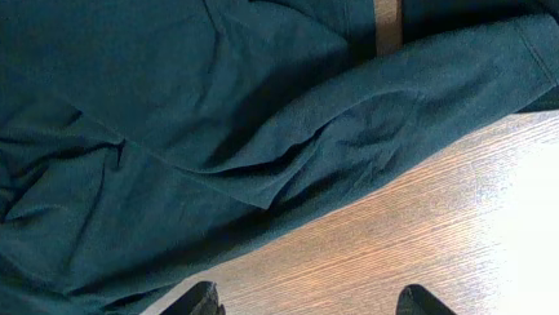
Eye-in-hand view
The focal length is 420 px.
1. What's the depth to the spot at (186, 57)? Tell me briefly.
Close to 35.3 cm.
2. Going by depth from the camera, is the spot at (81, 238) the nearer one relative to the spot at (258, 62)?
Nope.
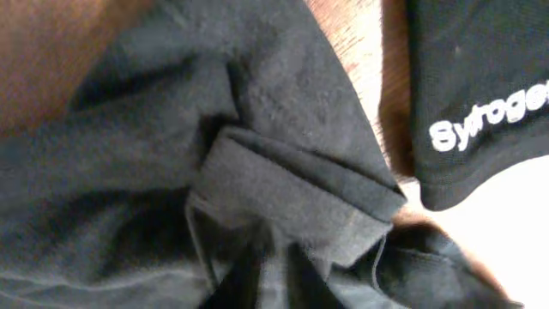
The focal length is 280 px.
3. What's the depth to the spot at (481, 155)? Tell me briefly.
Close to 9.6 cm.
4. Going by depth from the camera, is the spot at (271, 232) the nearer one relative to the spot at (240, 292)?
Nope.
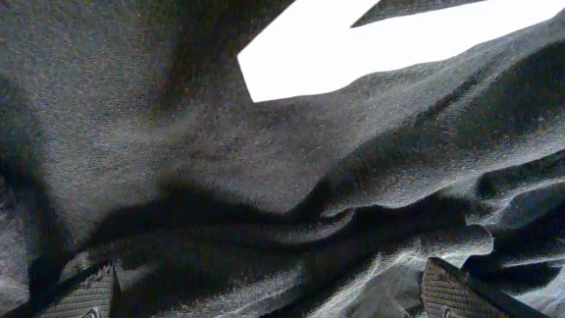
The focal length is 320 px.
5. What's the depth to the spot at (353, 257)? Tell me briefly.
Close to 12.1 cm.
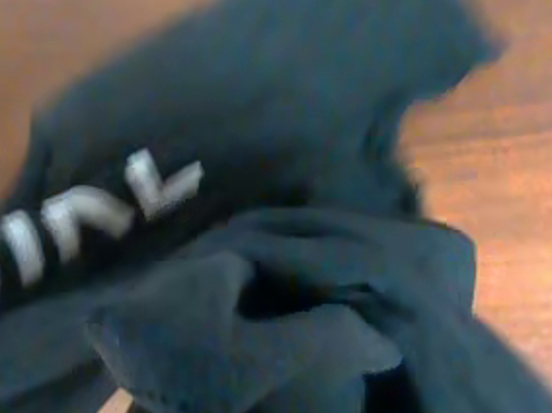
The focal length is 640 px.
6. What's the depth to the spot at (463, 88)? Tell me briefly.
Close to 44.0 cm.
